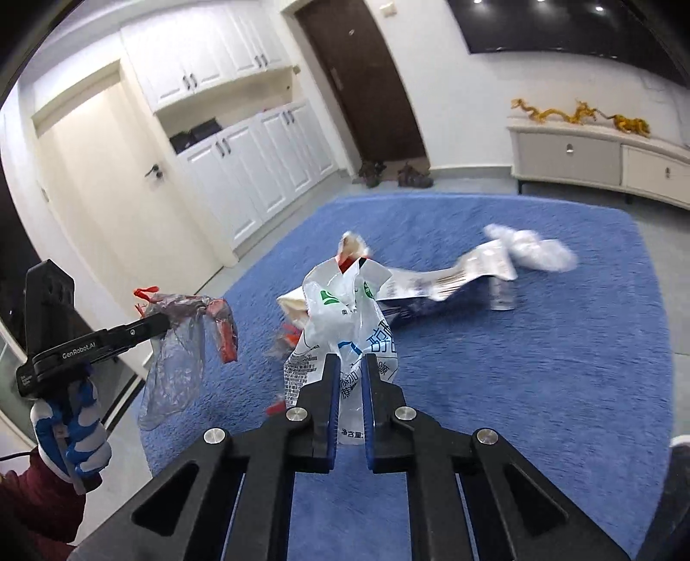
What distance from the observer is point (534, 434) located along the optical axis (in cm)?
12.6

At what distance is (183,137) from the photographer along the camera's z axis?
1.41 meters

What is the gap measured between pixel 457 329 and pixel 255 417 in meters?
0.20

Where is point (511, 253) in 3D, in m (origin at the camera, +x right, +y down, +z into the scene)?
(0.164, -0.041, 0.234)

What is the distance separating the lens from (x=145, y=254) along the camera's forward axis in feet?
4.61

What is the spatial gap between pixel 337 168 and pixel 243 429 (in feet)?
9.01

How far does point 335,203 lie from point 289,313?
1.103 ft

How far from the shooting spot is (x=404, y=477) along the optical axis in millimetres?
143

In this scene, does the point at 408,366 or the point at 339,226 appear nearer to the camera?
the point at 408,366

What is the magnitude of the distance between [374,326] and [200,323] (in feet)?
0.54

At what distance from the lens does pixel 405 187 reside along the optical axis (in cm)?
172.8

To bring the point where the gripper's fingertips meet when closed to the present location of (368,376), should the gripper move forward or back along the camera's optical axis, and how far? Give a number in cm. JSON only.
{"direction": "back", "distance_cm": 2.9}

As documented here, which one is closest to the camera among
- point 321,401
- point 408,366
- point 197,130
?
point 321,401

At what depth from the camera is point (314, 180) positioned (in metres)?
2.34

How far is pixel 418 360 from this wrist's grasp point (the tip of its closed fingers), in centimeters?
9.8

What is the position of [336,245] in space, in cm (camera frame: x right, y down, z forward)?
(-2.2, -7.4, 40.4)

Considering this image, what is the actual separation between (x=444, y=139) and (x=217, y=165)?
5.151 feet

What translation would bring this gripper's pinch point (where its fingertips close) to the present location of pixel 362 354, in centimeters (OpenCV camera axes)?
(0.5, -0.7, -0.3)

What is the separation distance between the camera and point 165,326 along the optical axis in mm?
198

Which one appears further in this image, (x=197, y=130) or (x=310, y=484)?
(x=197, y=130)

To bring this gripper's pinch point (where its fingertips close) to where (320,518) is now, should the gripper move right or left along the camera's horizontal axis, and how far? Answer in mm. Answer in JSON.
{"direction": "left", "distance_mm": 22}

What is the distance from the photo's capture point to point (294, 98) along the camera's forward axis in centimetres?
207.9

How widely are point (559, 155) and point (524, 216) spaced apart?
1097mm

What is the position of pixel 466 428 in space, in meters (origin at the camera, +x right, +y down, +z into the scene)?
(0.079, 0.091, 0.152)

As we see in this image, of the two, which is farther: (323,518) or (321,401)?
(323,518)

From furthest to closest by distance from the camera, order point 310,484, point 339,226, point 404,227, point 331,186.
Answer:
point 331,186
point 339,226
point 404,227
point 310,484

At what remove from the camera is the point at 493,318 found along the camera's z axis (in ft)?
0.68
